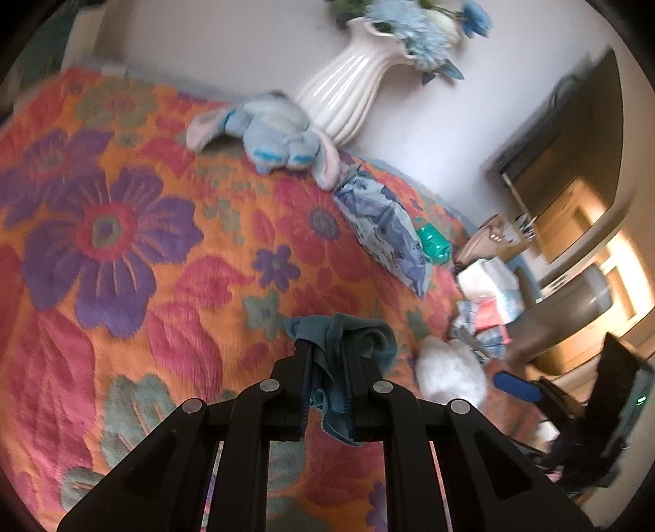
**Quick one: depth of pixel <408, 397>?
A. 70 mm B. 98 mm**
A

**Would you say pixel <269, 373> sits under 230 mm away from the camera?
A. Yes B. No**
A

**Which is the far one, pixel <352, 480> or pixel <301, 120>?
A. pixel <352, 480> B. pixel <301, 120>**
B

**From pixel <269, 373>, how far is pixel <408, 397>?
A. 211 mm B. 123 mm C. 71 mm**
C

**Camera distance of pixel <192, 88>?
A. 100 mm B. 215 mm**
B

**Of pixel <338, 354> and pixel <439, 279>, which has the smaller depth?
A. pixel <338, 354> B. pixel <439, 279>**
A

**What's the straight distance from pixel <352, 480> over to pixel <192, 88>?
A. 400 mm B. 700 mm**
A

